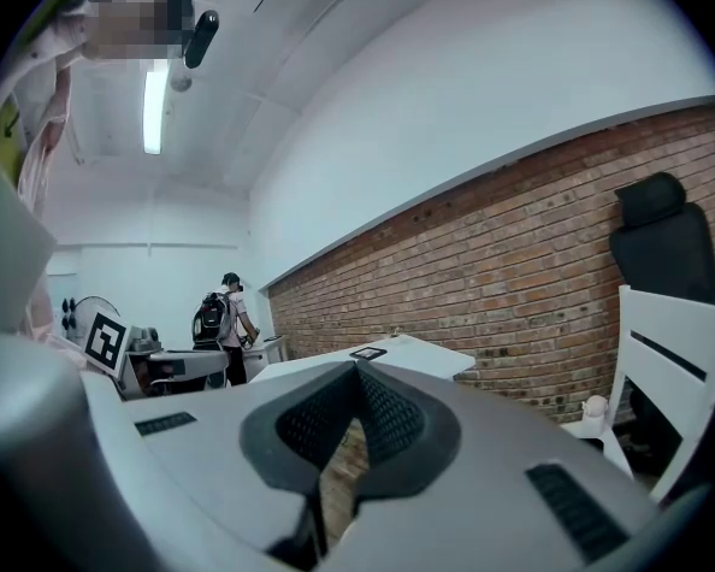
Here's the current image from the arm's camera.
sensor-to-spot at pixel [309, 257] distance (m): 1.43
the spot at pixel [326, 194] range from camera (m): 1.22
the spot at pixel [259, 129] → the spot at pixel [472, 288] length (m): 2.60
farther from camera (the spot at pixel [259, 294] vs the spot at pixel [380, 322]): spot at pixel [259, 294]
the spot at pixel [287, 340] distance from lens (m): 2.14
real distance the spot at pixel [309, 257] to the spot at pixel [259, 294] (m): 1.51
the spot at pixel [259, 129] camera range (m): 1.54
